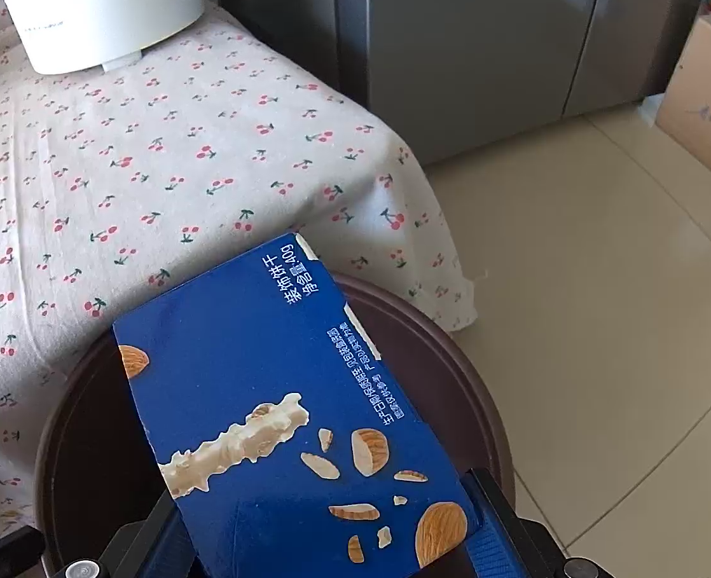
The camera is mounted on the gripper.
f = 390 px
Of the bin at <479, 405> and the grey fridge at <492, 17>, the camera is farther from the grey fridge.
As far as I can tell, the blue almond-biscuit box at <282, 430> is 100 millimetres from the camera.
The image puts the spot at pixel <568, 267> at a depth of 611 millimetres.
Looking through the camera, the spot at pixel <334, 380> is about 108 millimetres away.
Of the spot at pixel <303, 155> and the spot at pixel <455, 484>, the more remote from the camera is the spot at pixel <303, 155>.
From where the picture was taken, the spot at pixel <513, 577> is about 70 millimetres away.
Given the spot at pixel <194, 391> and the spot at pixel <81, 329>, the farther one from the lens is the spot at pixel <81, 329>.
